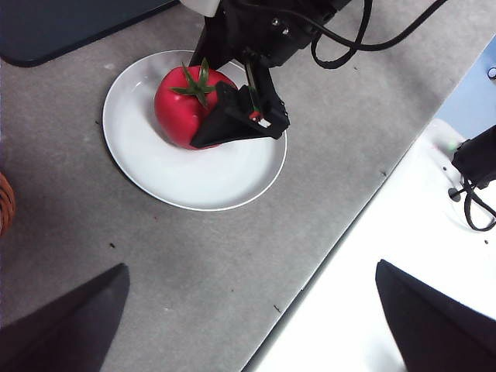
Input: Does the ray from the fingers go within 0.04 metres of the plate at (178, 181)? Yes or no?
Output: no
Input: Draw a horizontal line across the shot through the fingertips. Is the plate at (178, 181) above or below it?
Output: above
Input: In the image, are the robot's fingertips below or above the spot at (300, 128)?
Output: below
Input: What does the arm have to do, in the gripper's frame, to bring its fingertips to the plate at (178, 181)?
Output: left by 0.074 metres, down by 0.045 metres, forward by 0.218 metres
